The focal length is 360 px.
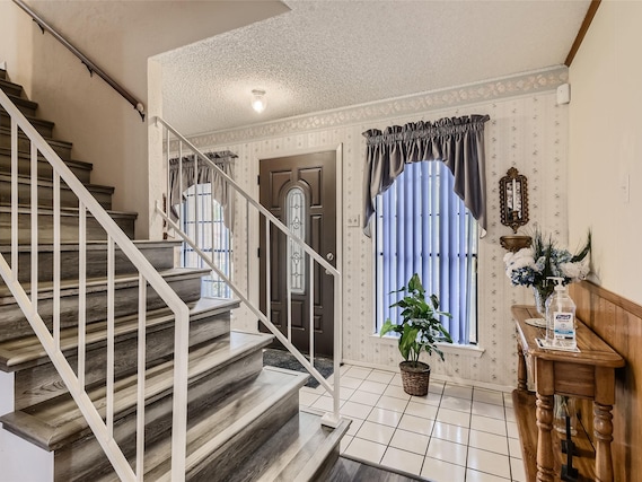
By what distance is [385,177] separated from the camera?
3.44 m

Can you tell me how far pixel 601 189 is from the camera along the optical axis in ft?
6.77

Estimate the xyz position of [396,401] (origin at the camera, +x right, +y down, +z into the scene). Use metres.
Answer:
(0.60, 1.27, 2.88)

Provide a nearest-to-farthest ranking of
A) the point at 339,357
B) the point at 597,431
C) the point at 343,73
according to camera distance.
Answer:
the point at 597,431 → the point at 339,357 → the point at 343,73

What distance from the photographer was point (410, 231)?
341cm

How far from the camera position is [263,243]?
4097mm

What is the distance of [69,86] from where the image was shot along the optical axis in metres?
2.73

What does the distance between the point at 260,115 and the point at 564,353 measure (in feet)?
11.0

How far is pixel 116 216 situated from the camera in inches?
93.2

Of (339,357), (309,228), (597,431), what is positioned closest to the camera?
(597,431)

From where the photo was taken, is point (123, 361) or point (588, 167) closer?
point (123, 361)

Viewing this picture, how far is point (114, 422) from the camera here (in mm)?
1380

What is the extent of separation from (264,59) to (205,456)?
2537 mm

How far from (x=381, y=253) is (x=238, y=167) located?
6.46ft

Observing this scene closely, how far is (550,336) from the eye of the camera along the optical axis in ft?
6.22

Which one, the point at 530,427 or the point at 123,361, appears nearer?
the point at 123,361

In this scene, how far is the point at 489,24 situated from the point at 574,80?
0.87m

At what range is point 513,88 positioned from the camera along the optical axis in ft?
9.91

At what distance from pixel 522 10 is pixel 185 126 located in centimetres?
344

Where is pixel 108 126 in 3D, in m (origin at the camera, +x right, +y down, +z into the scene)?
(-1.57, -0.84, 2.60)

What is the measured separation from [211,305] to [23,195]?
51.9 inches

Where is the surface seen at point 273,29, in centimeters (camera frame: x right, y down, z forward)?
(-31, -135, 229)

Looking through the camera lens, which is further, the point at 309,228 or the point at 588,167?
the point at 309,228
